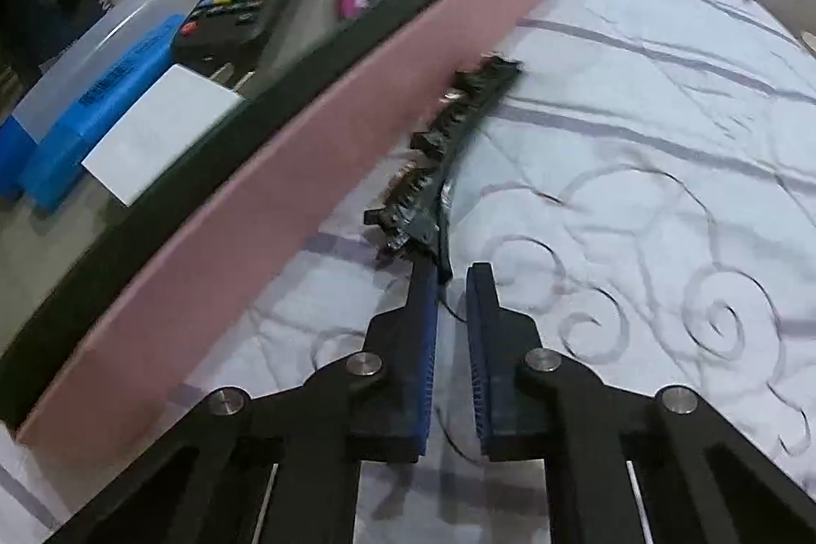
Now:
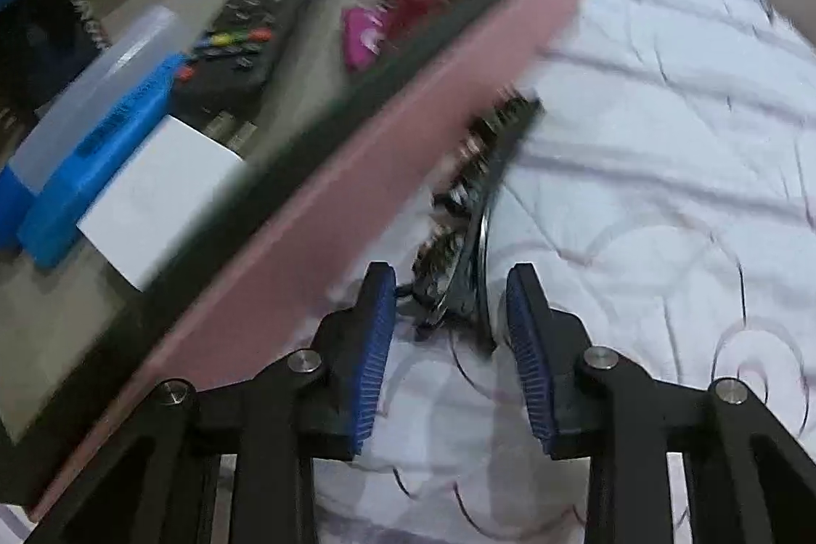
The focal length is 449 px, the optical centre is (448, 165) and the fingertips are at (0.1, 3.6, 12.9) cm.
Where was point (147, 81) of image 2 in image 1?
[149, 37]
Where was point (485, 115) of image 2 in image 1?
[466, 72]
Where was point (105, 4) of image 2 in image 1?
out of view
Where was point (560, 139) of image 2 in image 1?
[538, 95]
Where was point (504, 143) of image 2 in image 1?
[483, 97]
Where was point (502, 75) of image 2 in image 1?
[484, 37]
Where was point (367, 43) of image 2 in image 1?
[359, 2]
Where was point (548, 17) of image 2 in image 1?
out of view
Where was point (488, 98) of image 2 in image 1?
[470, 57]
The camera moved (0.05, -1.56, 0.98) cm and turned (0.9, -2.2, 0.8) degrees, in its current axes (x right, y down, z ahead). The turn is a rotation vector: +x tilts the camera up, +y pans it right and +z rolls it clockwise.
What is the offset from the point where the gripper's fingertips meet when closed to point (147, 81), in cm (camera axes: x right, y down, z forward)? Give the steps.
Match in image 1: (149, 37)
Lens distortion: too large to triangulate
Estimated depth ≈ 15.0 cm
Right of the camera ≈ -12.2 cm
Down from the camera ≈ -3.4 cm
Offset = (right, down, depth) − fingertips = (-12.2, -3.4, 15.0) − (0.1, 3.6, 12.9) = (-12.3, -7.0, 2.1) cm
Between the fingers? no
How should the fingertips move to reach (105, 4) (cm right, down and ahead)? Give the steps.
Match in image 1: out of view, so can't triangulate
Estimated depth ≈ 20.0 cm
Right of the camera ≈ -20.8 cm
Down from the camera ≈ -9.8 cm
Offset = (right, down, depth) − fingertips = (-20.8, -9.8, 20.0) − (0.1, 3.6, 12.9) = (-20.9, -13.4, 7.1) cm
Between the fingers? no
